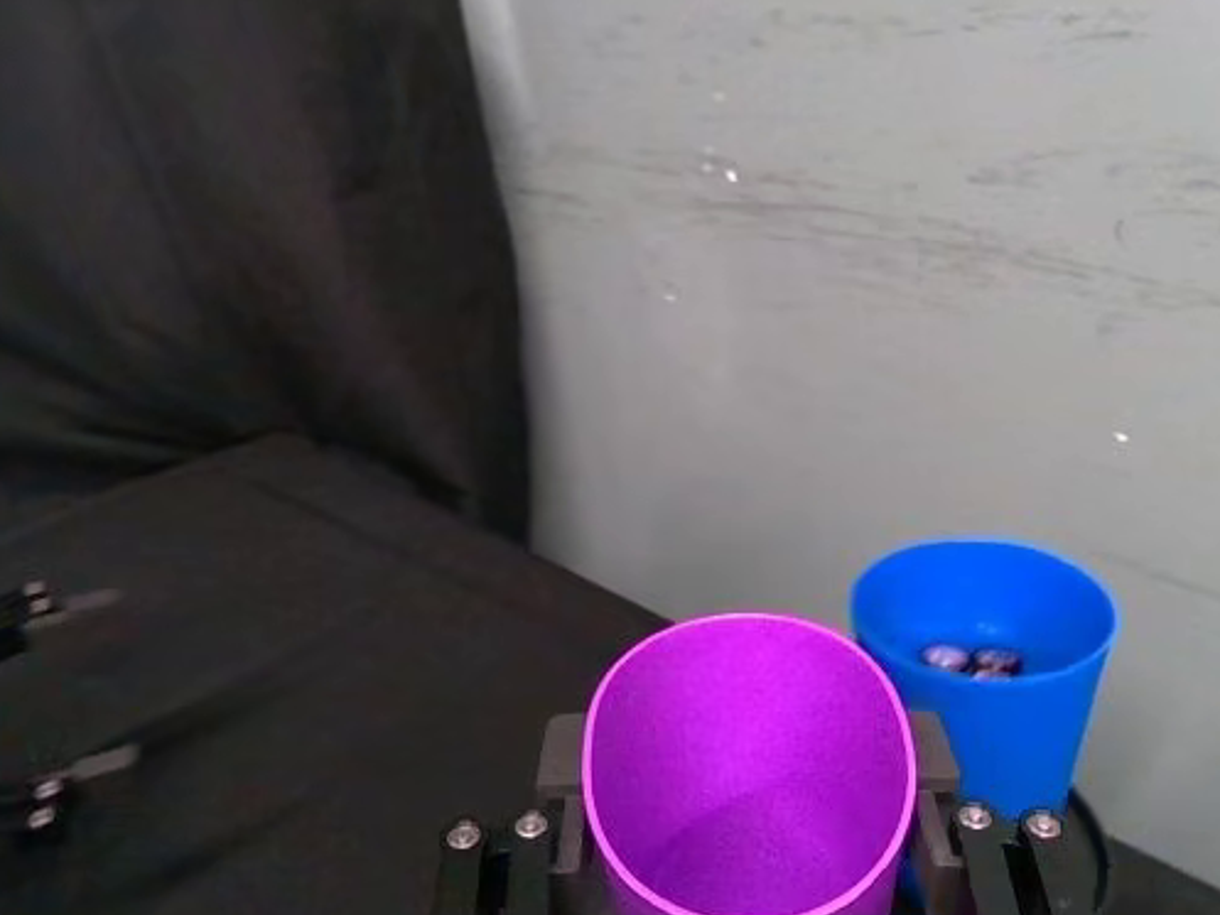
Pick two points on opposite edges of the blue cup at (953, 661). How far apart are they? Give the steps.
Real span ≈ 5.4 cm
Endpoints: (856, 634), (1092, 702)
Apparent span = √((1092 - 856)² + (702 - 634)²) = 246 px
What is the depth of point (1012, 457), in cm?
66.6
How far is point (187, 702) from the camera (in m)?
0.514
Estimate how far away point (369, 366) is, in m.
0.800
